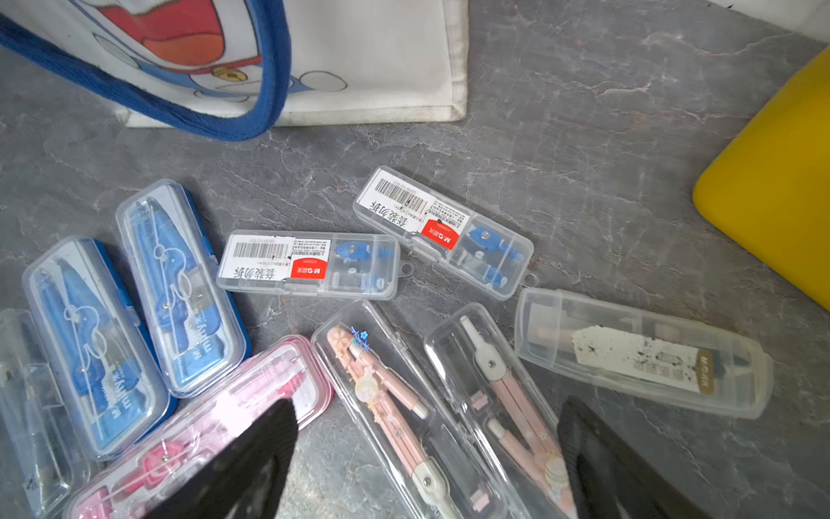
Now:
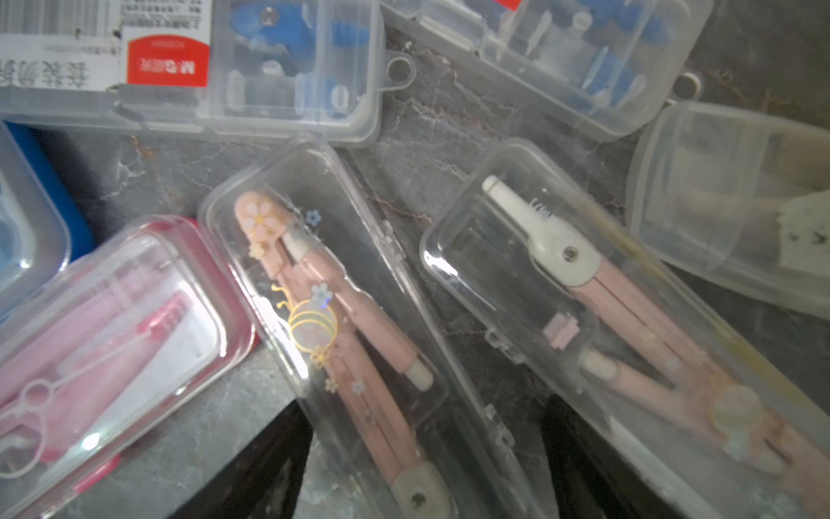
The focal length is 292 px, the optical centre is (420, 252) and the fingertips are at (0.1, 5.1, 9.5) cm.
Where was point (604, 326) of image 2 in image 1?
[501, 404]
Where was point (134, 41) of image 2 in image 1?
[296, 260]
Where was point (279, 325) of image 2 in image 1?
[348, 389]
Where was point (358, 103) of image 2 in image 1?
[388, 285]
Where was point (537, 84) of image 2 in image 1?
[463, 277]
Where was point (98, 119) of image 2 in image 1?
[272, 291]
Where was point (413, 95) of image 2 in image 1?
[413, 275]
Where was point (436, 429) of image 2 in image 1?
[431, 441]
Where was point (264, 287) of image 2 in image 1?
[342, 372]
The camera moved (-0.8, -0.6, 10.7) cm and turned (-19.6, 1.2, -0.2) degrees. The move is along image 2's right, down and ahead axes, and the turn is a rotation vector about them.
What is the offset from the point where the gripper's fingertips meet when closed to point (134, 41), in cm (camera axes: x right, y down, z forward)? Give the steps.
Same point in image 1: (296, 260)
Lens distortion: small
Without the rotation = (296, 260) rotated by (19.6, -1.2, 0.2) degrees = (282, 156)
Disparity in x = 282 - 134 = 148 px
Pixels from centre = 282 - 420 = -138 px
Depth = (focal length * move right - pixels from centre * move ahead) / disparity = (292 * (-0.8) - (-138) * 10.7) / 148 = (-233.6 - (-1476.6)) / 148 = 1243 / 148 = 8.4 cm
Right of the camera: about -8.3 cm
Down from the camera: about -5.7 cm
From the fingertips = (right, down, depth) - fingertips = (-8.3, -5.7, 8.4) - (0.1, 5.1, 9.5) = (-8.4, -10.8, -1.1) cm
Between the fingers? no
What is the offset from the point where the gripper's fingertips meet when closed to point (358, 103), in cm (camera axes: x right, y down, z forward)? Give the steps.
Same point in image 1: (388, 285)
Lens distortion: small, but non-square pixels can throw off triangulation
Depth by eye: about 8.6 cm
Right of the camera: about -1.8 cm
Down from the camera: about -4.1 cm
From the fingertips = (right, down, depth) - fingertips = (-1.8, -4.1, 8.6) - (0.1, 5.1, 9.5) = (-1.9, -9.2, -0.9) cm
Between the fingers? no
